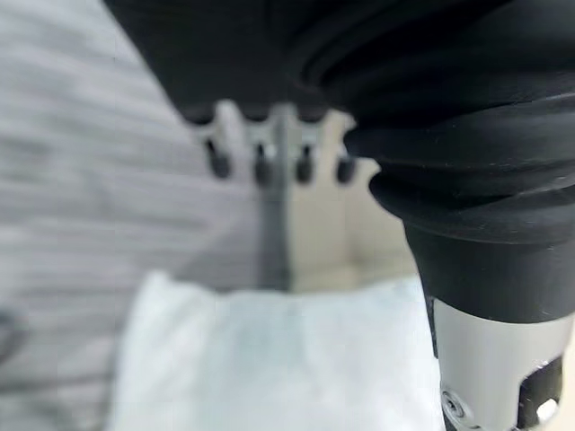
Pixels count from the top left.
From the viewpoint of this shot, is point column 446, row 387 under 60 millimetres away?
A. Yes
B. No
B

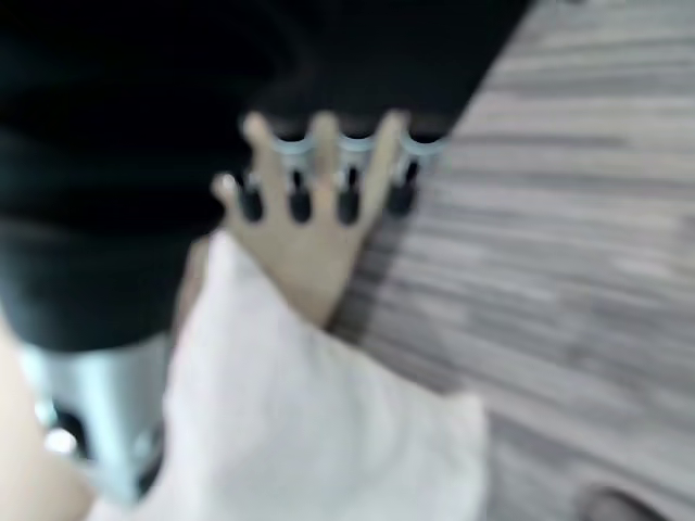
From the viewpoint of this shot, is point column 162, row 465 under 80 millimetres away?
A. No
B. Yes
A

